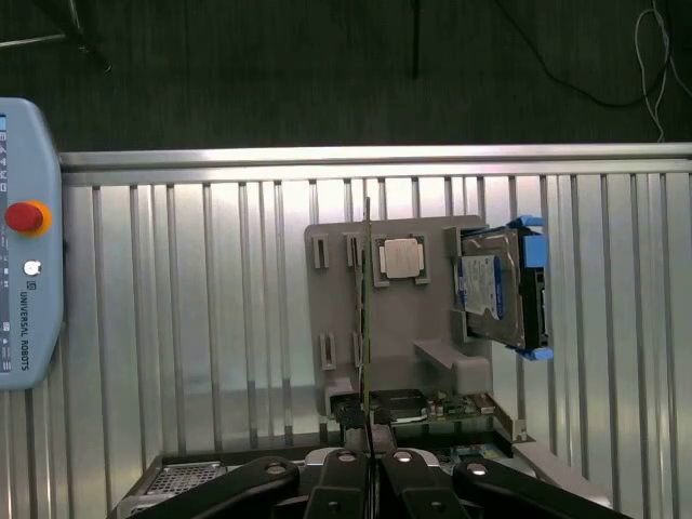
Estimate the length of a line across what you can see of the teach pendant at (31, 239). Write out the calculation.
Actual size: about 28.9 cm
Endpoints: (31, 103), (31, 386)
Apparent size = 386 - 103 = 283 px
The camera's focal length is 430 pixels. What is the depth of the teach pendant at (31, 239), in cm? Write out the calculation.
Distance = focal length * actual size / apparent size = 430 * 28.9 / 283 = 43.9 cm
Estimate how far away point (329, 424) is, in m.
0.49
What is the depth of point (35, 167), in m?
0.43
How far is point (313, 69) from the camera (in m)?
1.34
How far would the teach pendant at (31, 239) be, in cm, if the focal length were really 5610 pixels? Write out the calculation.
Distance = focal length * actual size / apparent size = 5610 * 28.9 / 283 = 572.9 cm
